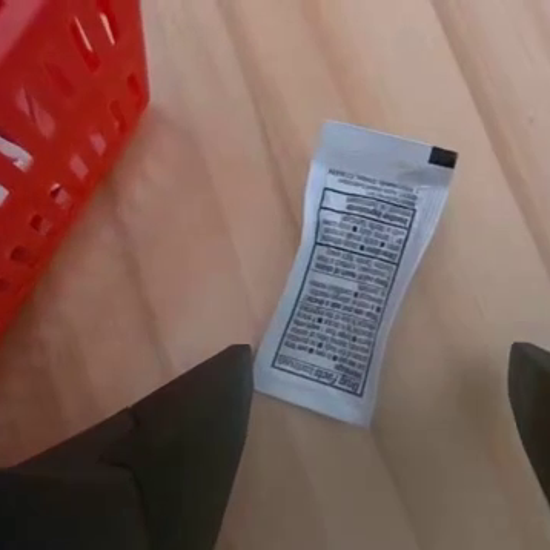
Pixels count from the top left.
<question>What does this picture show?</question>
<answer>A small printed packet lies on a light wooden surface between two dark gripper fingers, with part of a red plastic basket at the upper left.</answer>
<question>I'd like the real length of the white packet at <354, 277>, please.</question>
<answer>Probably 6.8cm.</answer>
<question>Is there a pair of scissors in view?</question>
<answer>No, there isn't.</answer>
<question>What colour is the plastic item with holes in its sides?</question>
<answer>It is red.</answer>
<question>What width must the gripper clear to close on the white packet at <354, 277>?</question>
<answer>2.6cm wide.</answer>
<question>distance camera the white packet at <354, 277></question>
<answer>The depth is 11.5cm.</answer>
